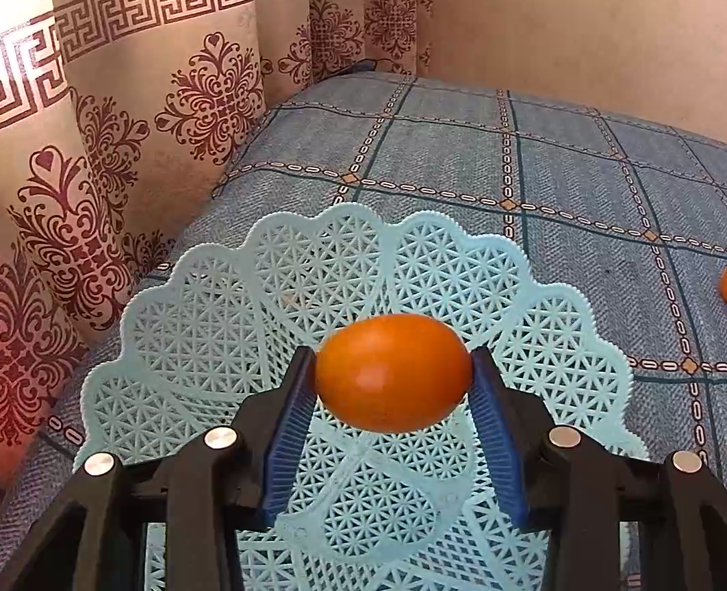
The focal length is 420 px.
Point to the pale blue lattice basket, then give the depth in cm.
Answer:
(230, 311), 20.5 cm

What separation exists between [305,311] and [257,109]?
0.989ft

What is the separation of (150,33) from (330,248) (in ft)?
0.912

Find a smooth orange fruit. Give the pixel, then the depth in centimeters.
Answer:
[393,370], 10.5 centimeters

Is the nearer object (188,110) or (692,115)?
(188,110)

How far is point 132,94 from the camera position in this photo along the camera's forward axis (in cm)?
31.5

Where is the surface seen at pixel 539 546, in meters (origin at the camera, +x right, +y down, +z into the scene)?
(0.065, 0.099, 0.131)

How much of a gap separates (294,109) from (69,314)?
0.310 metres

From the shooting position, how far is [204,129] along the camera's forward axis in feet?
1.216

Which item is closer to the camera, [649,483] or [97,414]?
[649,483]

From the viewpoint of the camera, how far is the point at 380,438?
0.187 metres

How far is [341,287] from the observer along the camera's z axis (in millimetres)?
224

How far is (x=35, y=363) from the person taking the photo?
176mm

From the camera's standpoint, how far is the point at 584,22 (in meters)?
0.818

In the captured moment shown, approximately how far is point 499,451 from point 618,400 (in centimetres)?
9.1

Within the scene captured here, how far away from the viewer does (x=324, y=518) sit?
0.536 ft

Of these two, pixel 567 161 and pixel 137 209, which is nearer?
pixel 567 161

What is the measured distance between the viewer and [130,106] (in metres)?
0.322

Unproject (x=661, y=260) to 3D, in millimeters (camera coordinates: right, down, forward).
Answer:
(231, -22, 268)
